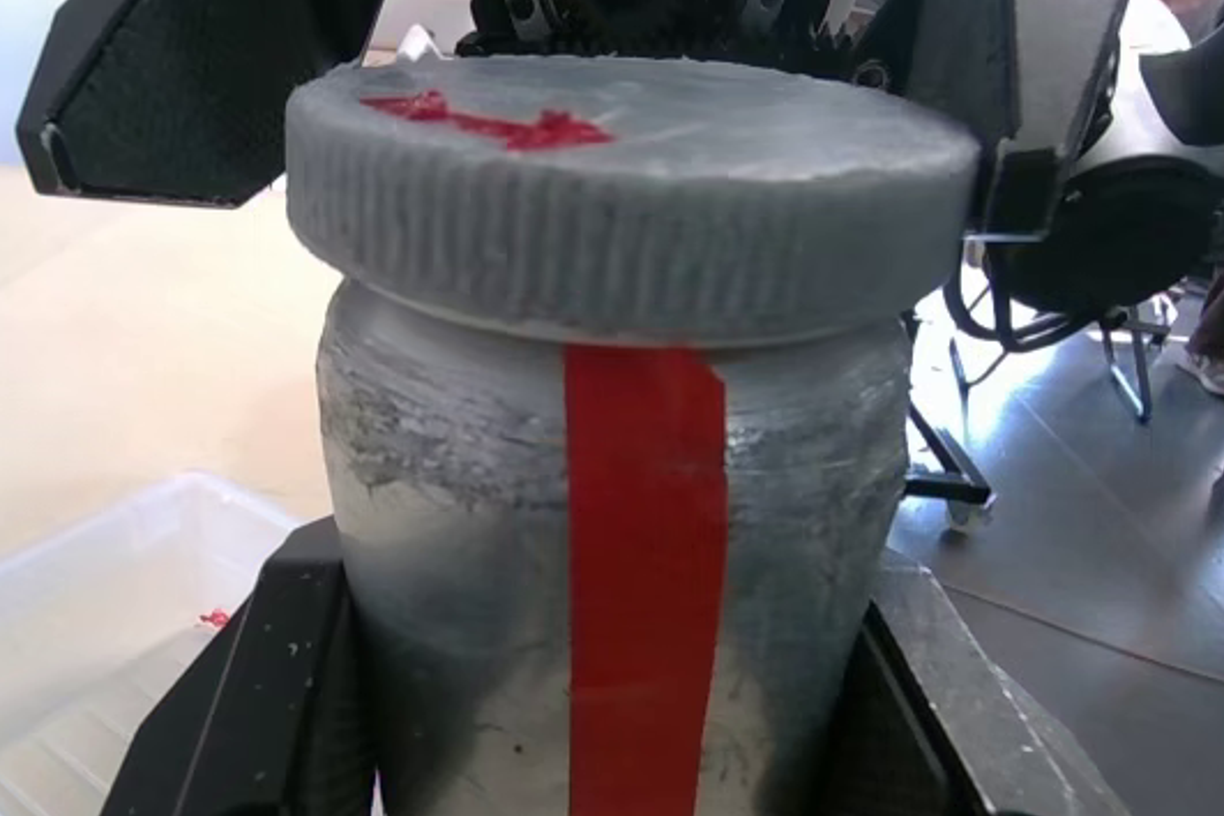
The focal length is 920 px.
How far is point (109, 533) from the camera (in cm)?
27.6
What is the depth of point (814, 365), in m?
0.058
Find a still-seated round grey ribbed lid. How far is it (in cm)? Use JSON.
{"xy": [858, 187], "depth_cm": 5.4}
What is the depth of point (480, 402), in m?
0.058
